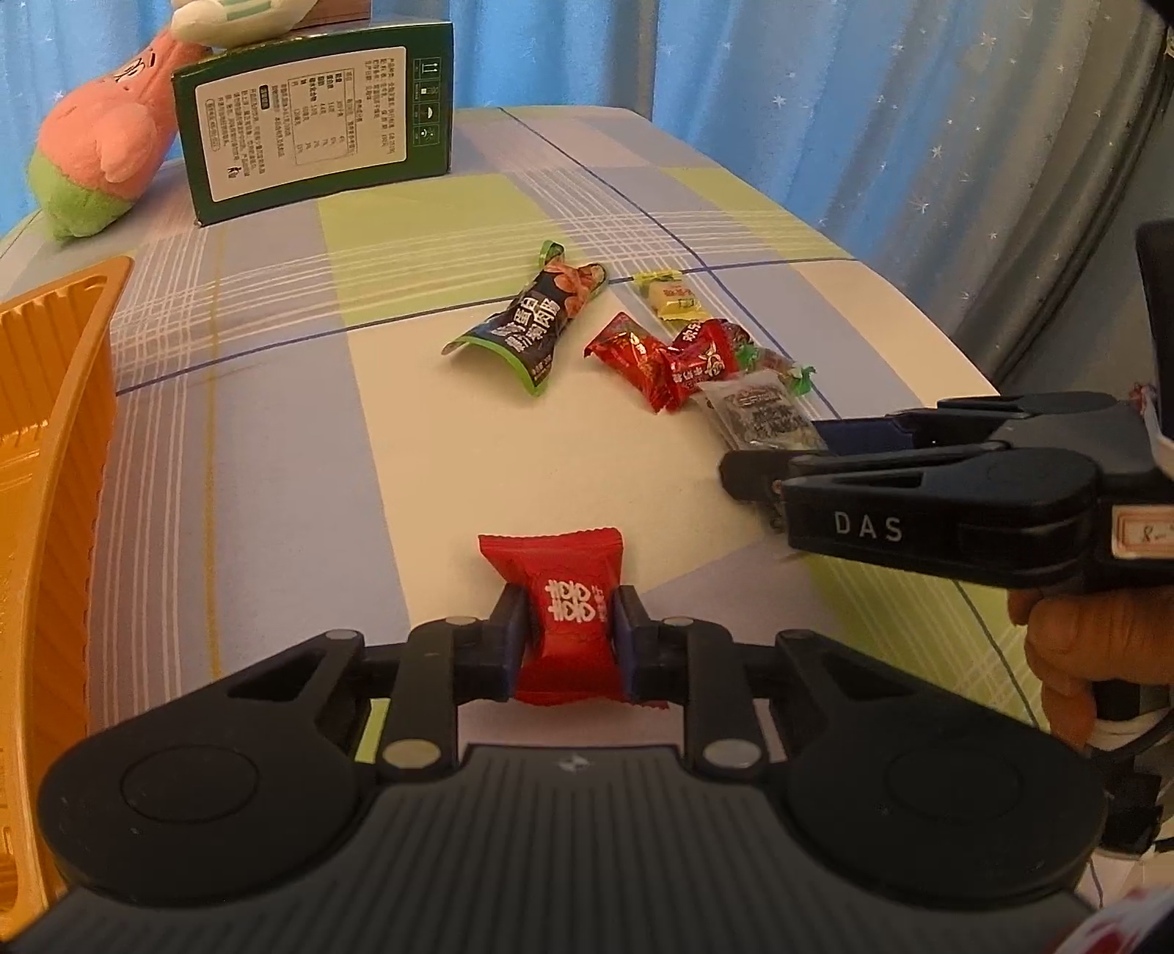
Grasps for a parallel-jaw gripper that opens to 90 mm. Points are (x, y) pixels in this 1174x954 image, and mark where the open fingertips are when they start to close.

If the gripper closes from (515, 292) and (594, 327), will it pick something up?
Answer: Yes

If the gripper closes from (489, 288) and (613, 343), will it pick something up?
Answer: No

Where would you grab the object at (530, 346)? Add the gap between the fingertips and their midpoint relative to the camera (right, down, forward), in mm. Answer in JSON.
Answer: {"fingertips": [[503, 296], [592, 330]], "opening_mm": 51, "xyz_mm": [-13, -76, 267]}

